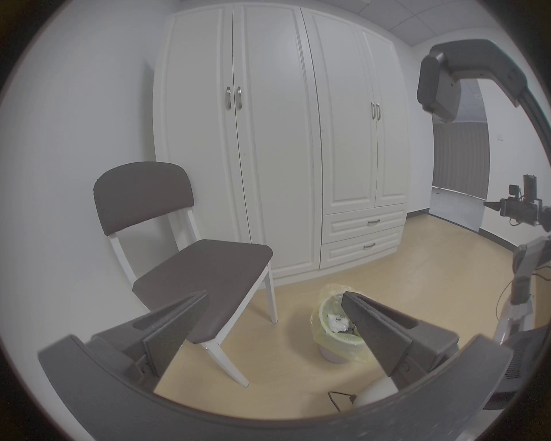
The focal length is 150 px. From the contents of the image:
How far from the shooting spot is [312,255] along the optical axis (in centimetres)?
87.2

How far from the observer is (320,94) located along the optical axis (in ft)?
1.896

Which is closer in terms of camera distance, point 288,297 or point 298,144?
point 298,144

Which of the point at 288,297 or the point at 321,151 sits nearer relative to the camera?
the point at 321,151

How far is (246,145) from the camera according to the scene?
1.994ft

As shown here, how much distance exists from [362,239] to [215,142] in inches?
40.33

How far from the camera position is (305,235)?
814mm

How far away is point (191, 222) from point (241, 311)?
449mm

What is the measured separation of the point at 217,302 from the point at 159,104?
2.760 feet

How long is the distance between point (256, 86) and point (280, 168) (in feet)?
1.332

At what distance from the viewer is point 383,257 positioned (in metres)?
1.040

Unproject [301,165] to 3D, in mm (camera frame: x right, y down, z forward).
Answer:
(127, -270, 683)

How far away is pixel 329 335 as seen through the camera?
36.5cm

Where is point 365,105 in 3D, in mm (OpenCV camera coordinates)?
(519, -661, 627)

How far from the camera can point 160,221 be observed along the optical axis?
77.0 cm

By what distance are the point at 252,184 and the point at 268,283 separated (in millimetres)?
437

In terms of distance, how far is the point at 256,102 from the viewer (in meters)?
0.549

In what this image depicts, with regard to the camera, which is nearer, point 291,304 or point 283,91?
point 283,91

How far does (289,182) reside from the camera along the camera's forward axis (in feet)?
2.298

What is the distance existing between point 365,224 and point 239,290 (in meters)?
0.873

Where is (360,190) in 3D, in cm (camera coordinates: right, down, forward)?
(50.1, -18.0, 79.1)
